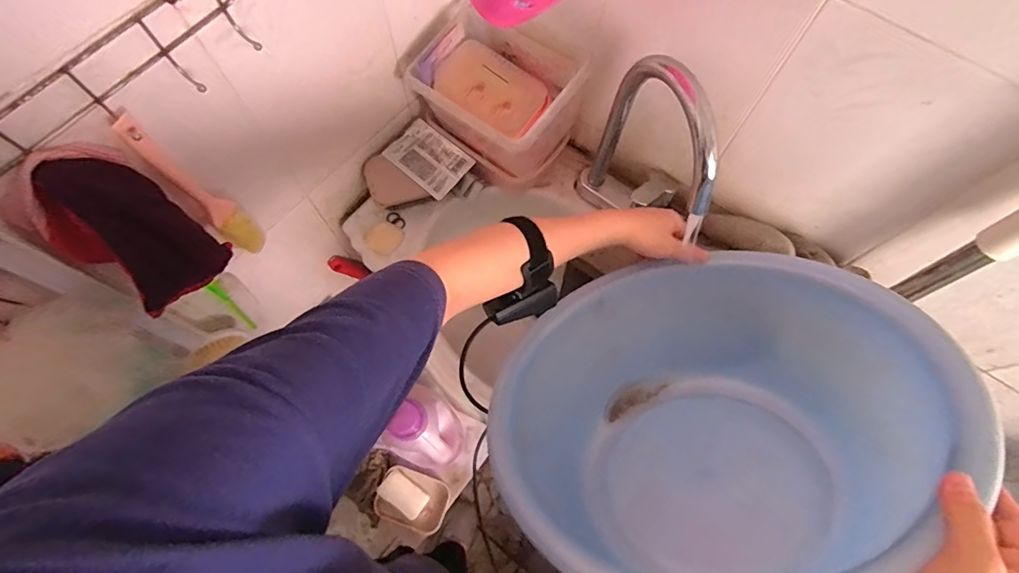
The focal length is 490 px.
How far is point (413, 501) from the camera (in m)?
0.89
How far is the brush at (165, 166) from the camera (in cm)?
47.1
